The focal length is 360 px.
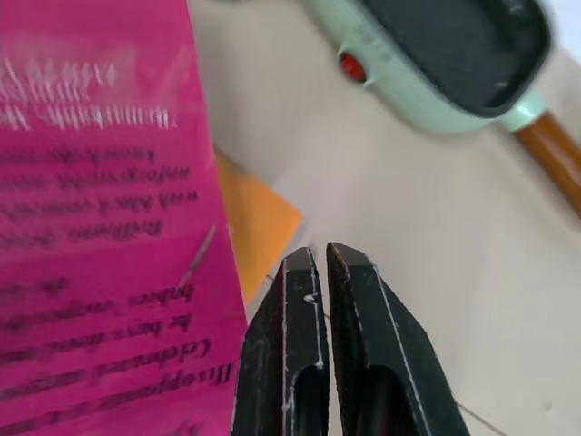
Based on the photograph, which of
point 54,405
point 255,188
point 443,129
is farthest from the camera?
point 443,129

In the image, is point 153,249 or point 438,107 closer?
point 153,249

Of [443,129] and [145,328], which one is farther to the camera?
[443,129]

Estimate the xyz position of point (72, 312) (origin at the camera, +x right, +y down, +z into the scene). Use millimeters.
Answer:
(-53, 23, 88)

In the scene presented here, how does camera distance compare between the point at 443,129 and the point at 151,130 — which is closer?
the point at 151,130

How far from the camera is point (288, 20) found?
0.216 metres

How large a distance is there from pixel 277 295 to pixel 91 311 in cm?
5.1

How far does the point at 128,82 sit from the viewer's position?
10.8cm

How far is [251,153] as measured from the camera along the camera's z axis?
0.176 metres

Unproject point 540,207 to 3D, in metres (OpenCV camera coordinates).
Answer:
(0.188, -0.008, 0.262)

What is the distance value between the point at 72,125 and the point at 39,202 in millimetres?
24

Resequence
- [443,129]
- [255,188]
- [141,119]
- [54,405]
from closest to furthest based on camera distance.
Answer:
[54,405]
[141,119]
[255,188]
[443,129]

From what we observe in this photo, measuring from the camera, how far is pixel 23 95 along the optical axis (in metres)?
0.095

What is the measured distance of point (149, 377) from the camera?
9.2cm

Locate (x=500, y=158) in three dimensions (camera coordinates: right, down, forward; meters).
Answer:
(0.156, -0.044, 0.258)

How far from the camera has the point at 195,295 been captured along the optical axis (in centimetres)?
10.1

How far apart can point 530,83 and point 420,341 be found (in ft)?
0.794

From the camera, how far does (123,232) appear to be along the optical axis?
0.097 m

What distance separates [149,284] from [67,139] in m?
0.046

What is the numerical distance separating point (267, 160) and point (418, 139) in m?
0.109

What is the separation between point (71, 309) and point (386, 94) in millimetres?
190

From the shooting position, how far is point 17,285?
84 mm

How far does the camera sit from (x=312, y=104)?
206mm
